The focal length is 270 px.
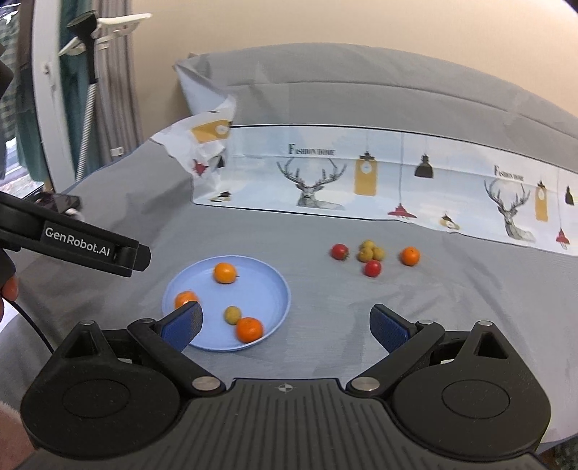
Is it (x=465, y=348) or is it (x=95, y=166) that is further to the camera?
(x=95, y=166)

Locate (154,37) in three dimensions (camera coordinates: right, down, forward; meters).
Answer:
(-0.521, -0.806, 0.740)

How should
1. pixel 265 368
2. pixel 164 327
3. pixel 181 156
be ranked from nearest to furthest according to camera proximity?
pixel 164 327
pixel 265 368
pixel 181 156

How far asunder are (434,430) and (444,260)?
1.733ft

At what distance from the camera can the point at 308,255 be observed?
1.663 feet

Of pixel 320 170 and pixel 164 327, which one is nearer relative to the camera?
pixel 164 327

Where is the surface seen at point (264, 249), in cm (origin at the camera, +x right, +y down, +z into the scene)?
(-4.3, 1.3, 52.4)

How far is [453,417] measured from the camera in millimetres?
40

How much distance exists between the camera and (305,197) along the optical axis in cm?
69.5

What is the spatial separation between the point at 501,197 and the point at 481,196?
0.07 metres

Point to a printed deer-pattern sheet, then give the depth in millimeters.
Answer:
[379, 181], 680 millimeters

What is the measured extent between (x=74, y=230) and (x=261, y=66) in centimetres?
71.4

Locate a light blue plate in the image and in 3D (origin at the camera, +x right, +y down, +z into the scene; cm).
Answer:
(269,286), at (-2.8, 6.9, 42.7)

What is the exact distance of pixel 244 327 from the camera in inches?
13.21

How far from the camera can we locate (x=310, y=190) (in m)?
0.71

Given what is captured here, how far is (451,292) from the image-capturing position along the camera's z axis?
40.9cm

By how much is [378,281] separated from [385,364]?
40.3 centimetres

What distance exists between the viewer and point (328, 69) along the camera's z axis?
0.60 meters

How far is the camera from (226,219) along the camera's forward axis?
60.7 centimetres
